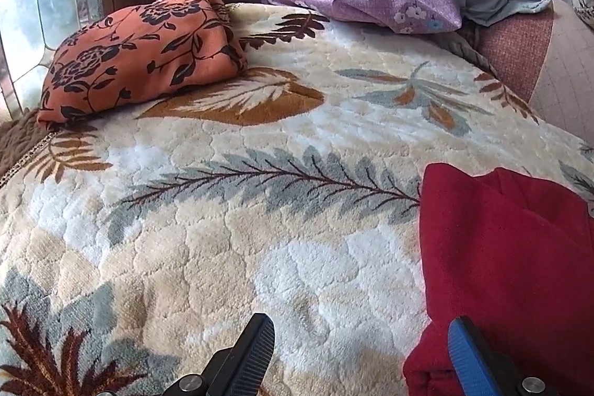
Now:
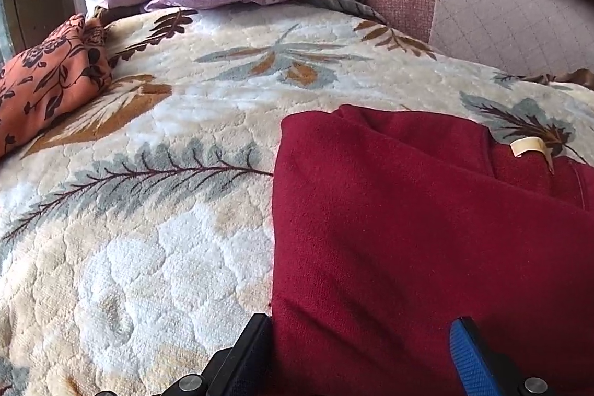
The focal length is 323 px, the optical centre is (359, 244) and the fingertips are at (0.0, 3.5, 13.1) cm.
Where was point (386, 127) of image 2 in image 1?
[529, 193]
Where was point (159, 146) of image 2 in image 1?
[329, 155]
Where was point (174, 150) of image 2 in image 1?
[346, 164]
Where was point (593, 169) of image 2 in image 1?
out of view
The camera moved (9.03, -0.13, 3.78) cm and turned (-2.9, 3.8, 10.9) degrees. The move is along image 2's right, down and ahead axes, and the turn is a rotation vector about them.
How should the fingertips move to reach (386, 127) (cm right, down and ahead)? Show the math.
Match in image 1: (529, 193)
Lens distortion: too large to triangulate
Depth ≈ 19.9 cm
Right of the camera ≈ 1.7 cm
Down from the camera ≈ -7.6 cm
From the fingertips = (right, down, depth) − fingertips = (1.7, -7.6, 19.9) − (0.0, 3.5, 13.1) = (1.7, -11.1, 6.8) cm
Between the fingers? no
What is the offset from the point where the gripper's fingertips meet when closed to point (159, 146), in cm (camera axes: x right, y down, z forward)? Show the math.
Match in image 1: (329, 155)
Lens distortion: too large to triangulate
Depth ≈ 18.9 cm
Right of the camera ≈ -14.2 cm
Down from the camera ≈ -7.0 cm
From the fingertips = (right, down, depth) − fingertips = (-14.2, -7.0, 18.9) − (0.0, 3.5, 13.1) = (-14.2, -10.5, 5.8) cm
Between the fingers? no
